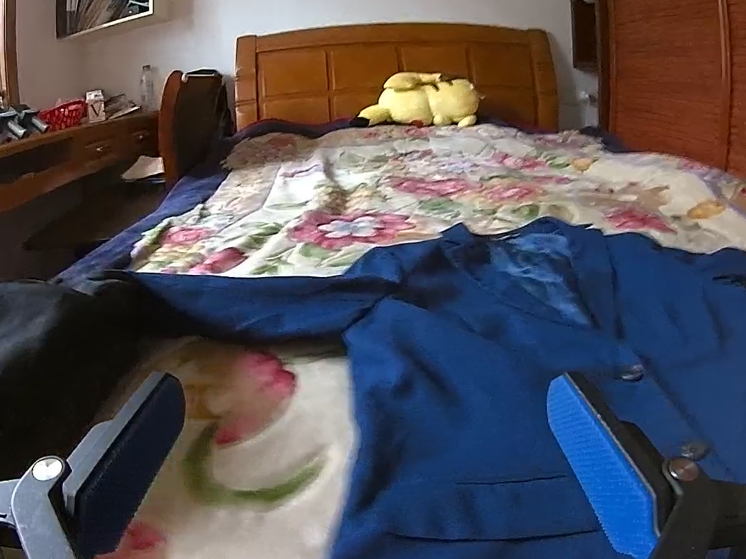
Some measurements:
Q1. I'd like the distance from the camera to the yellow plush toy at x=412, y=98.
A: 0.72m B: 0.33m C: 3.42m D: 1.57m
A1. D

Q2. In the real world, how long is the yellow plush toy at x=412, y=98?
A: 0.58m B: 0.90m C: 0.38m D: 1.39m
A2. C

Q3. If I'm looking through this camera, how far away is the wooden headboard at x=302, y=75?
A: 3.36m B: 1.76m
A3. B

